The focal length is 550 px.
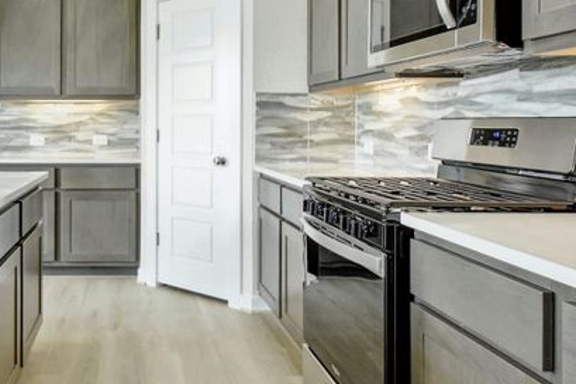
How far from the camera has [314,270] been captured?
2146mm

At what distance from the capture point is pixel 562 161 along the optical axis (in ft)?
5.83

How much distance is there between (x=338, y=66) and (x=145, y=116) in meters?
1.53

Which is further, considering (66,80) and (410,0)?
(66,80)

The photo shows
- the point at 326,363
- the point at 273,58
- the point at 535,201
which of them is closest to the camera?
the point at 535,201

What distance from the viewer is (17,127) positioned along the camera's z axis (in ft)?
13.4

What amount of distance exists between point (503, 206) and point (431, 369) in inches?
18.9

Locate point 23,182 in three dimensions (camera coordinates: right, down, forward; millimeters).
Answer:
(-1095, -28, 2137)

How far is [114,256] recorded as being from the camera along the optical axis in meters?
3.94

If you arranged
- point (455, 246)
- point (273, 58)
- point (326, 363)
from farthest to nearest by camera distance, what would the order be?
point (273, 58)
point (326, 363)
point (455, 246)

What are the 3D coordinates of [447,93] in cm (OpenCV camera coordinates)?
(63, -43, 249)

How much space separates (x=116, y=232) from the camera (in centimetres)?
393

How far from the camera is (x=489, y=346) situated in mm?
1342

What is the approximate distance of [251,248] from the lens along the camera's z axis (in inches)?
132

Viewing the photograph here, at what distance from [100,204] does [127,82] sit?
94 centimetres

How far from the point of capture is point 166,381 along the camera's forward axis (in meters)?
2.47

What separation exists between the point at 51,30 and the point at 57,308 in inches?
80.3

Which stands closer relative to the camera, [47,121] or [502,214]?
[502,214]

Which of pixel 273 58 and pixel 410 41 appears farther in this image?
pixel 273 58

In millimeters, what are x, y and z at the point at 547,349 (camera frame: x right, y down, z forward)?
(442, 270, 1199)

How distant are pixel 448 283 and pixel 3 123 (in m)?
3.79

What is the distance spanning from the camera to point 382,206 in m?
1.67

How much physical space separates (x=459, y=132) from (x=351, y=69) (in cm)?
55
